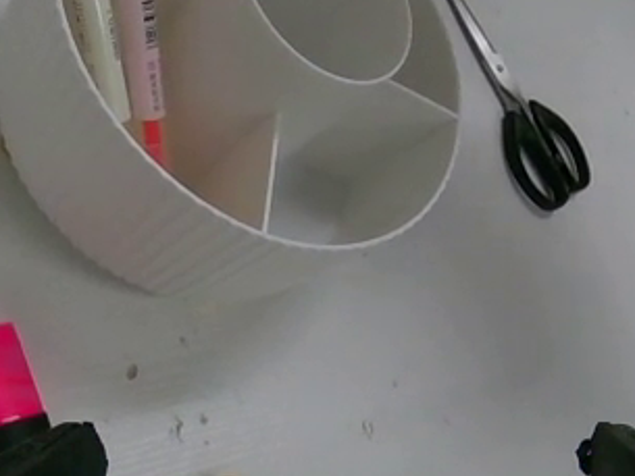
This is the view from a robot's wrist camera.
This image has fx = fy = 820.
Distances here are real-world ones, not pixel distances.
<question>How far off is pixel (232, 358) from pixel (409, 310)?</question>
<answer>about 3.9 in</answer>
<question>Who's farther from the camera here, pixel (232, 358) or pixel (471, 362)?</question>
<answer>pixel (471, 362)</answer>
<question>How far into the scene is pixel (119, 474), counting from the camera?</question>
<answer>about 11.2 in</answer>
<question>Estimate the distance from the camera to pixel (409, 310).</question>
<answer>about 15.2 in</answer>
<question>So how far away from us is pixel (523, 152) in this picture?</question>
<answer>about 18.4 in</answer>
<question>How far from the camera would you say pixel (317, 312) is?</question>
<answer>about 14.0 in</answer>
